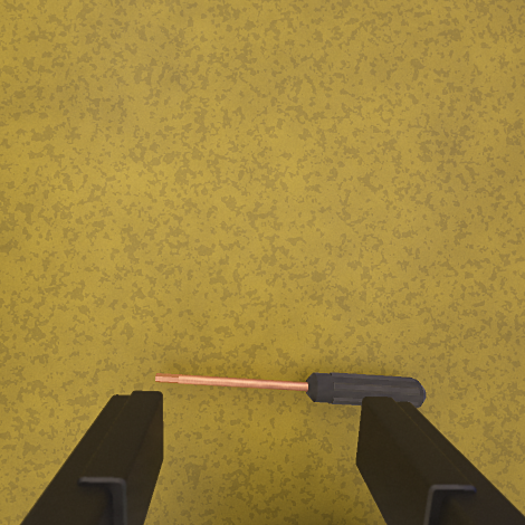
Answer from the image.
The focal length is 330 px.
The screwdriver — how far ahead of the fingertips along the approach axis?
In the pointing direction, the distance still to close between the jaws and the screwdriver is 4.1 cm.
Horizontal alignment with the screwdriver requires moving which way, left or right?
The screwdriver is positioned to the gripper's right.
